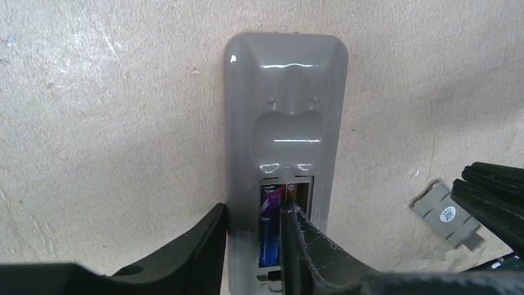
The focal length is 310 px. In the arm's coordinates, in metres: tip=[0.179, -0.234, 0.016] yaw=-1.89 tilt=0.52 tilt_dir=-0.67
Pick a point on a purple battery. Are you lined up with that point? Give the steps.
Purple battery: at (273, 191)
Going straight down, the gripper lands at: (258, 205)
Gap right in the picture ≈ 0.004 m
Gap up in the picture ≈ 0.013 m
Picture right, in the arm's axes = (cos(yaw), sin(yaw)) = (cos(-1.89), sin(-1.89)) = (-0.314, -0.949)
Picture up, in the arm's axes = (-sin(yaw), cos(yaw)) = (0.949, -0.314)
Move = gap right × picture right + gap up × picture up = 0.004 × (-0.314, -0.949) + 0.013 × (0.949, -0.314) = (0.011, -0.008) m
Goal = tip + move = (0.179, -0.234) + (0.011, -0.008) = (0.190, -0.242) m
Distance to move = √(0.011² + (-0.008)²) = 0.014 m
Lined up (within 0.02 m)? 0.014 < 0.02, so yes
